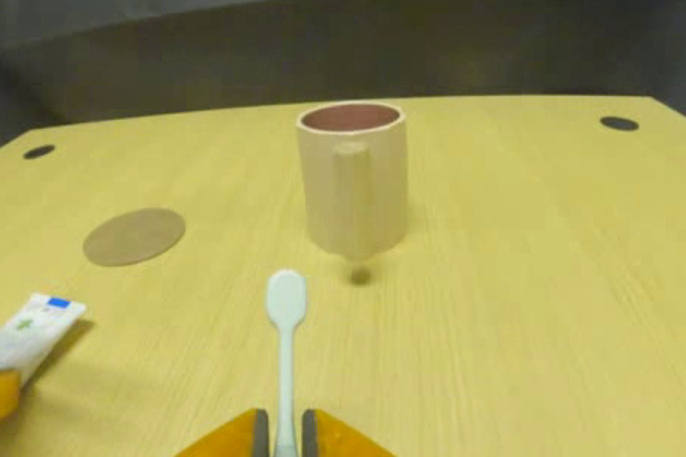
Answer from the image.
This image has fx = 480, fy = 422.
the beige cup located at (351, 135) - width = 7.1 centimeters
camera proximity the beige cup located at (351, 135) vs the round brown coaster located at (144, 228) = the beige cup
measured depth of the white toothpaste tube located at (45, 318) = 28.8 centimeters
